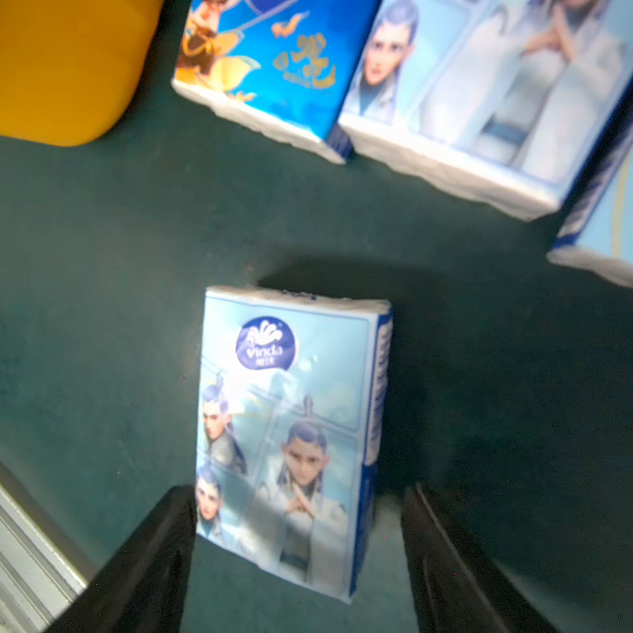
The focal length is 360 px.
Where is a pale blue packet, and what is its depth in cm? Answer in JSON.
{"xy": [295, 352], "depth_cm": 9.3}
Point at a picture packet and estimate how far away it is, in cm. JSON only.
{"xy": [267, 58], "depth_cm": 8.9}
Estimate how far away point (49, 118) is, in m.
0.125
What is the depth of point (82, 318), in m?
0.174
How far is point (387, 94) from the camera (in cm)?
7.8
